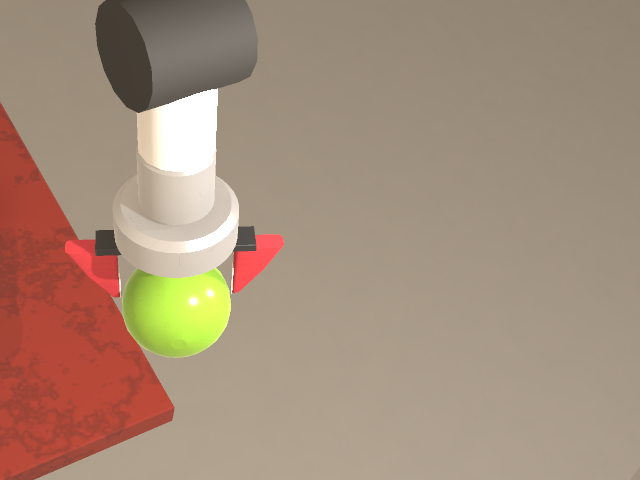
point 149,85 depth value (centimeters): 45
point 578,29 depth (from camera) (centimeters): 297
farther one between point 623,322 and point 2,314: point 623,322
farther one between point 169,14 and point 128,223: point 128,223
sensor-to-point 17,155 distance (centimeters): 110
